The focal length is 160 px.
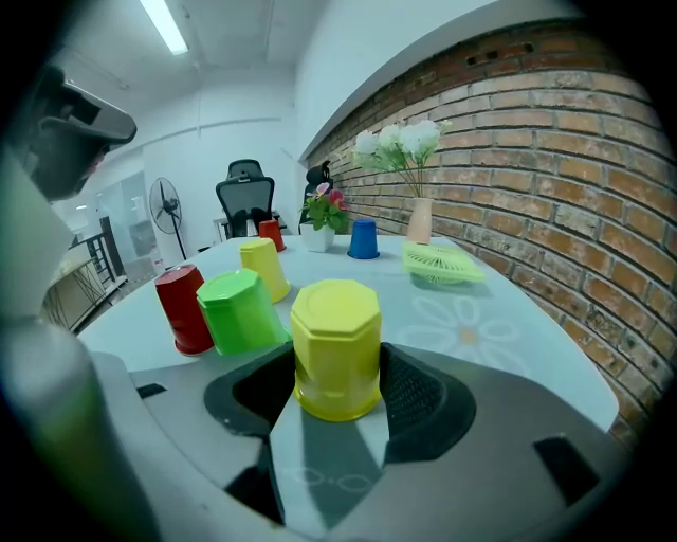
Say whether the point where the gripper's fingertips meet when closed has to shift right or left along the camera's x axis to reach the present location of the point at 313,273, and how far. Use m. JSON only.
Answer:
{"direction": "left", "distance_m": 0.037}

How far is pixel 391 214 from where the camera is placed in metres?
0.749

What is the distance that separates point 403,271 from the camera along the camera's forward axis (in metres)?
0.276

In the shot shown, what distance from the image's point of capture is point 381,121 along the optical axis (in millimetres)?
636

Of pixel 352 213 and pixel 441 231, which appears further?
pixel 352 213

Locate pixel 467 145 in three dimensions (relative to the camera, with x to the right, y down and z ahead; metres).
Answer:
(0.396, -0.376, 0.339)

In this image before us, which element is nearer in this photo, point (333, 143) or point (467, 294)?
point (467, 294)

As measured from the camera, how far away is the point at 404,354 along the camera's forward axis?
70mm

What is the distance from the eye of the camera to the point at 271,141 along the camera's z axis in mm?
1911

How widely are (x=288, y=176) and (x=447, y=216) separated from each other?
2.397 meters

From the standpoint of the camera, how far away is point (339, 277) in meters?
0.263

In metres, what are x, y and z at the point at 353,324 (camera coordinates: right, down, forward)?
(0.007, 0.026, 0.070)

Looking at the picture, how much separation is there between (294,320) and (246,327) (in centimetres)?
5.2

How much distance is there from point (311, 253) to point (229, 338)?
0.940 feet

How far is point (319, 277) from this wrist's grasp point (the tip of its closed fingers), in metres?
0.163

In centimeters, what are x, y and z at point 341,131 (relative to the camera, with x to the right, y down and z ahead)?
(2.0, -106.5, 103.2)

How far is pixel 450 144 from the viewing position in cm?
38.9

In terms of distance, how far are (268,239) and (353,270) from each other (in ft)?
0.504

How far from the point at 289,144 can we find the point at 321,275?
266.2cm

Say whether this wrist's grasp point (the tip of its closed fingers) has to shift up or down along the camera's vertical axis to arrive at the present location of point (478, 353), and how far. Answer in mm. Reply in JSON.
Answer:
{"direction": "down", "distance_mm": 31}

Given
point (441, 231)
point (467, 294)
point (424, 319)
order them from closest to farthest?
point (424, 319), point (467, 294), point (441, 231)

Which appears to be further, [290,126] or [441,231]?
[290,126]

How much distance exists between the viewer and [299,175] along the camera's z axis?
2.184 meters

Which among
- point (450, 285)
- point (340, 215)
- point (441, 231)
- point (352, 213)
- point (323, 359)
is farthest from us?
point (352, 213)

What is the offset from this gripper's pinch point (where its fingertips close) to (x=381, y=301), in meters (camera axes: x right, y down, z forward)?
(0.063, -0.009, 0.096)

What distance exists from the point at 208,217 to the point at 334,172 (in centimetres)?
204.7

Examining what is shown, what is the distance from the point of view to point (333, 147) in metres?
1.213
